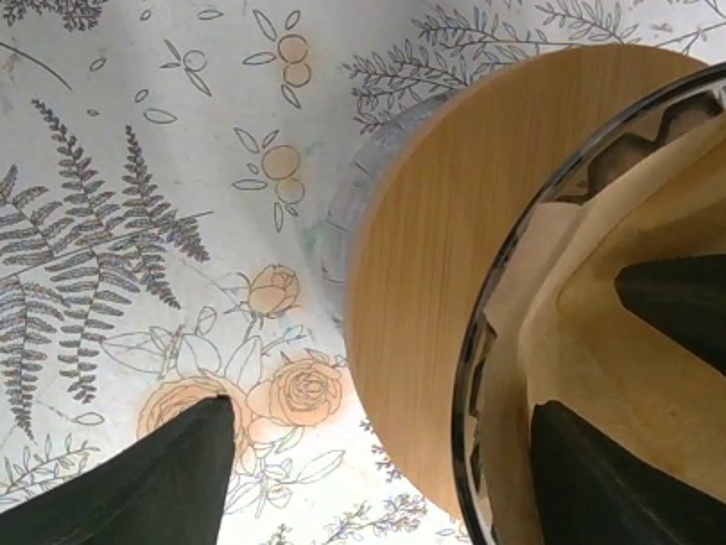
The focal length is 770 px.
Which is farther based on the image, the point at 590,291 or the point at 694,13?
the point at 694,13

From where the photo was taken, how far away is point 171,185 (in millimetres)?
257

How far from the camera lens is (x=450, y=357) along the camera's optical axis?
0.172m

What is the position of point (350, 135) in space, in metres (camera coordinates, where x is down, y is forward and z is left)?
(-0.046, 0.265, 0.004)

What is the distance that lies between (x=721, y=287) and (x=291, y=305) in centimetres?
16.8

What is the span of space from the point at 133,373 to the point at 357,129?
113mm

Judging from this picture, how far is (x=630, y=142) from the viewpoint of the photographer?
4.80 inches

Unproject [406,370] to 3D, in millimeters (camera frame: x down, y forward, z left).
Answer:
(22, 171, -10)

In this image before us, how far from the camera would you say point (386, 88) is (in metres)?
0.265

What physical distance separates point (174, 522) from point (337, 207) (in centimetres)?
17.0

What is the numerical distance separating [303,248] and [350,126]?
44 mm

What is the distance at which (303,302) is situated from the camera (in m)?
0.274

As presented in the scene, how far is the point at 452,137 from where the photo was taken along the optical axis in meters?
0.163

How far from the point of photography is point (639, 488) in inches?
3.75

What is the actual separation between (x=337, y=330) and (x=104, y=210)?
3.48 inches

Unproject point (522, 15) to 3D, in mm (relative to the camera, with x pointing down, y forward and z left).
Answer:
(-88, 269, -55)

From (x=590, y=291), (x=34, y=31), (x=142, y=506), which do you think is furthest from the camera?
(x=34, y=31)

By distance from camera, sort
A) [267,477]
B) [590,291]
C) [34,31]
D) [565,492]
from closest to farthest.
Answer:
1. [565,492]
2. [590,291]
3. [34,31]
4. [267,477]

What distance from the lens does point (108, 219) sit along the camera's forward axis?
0.838ft

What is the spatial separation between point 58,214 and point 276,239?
7.0 centimetres

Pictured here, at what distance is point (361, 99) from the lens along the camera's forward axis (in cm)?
26.4

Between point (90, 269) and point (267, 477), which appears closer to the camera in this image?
point (90, 269)

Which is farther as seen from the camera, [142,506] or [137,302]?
[137,302]
